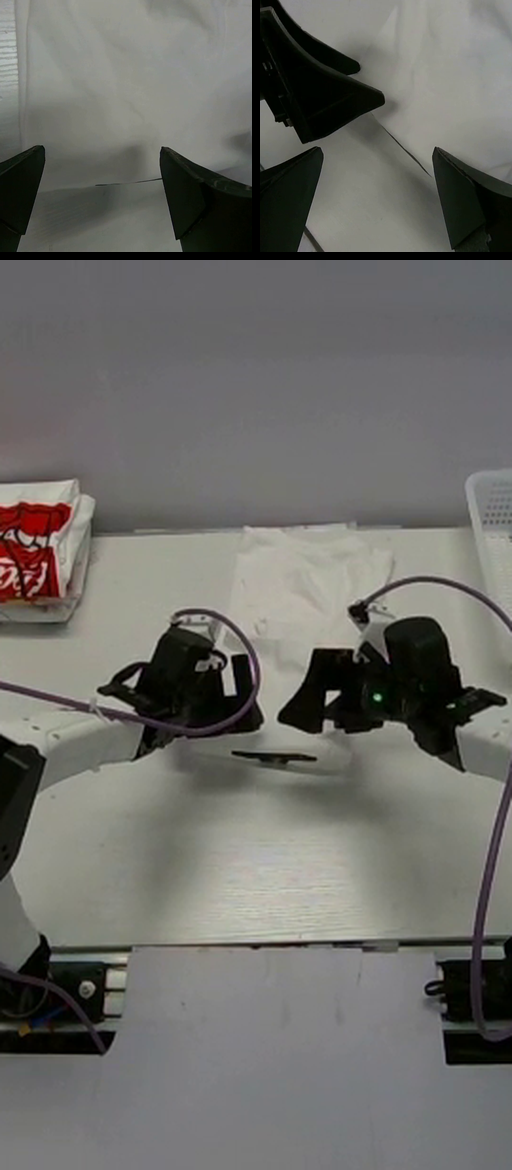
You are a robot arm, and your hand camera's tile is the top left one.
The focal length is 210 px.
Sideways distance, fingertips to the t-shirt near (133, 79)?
right by 2.8 centimeters
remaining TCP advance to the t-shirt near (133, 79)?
7.4 centimeters
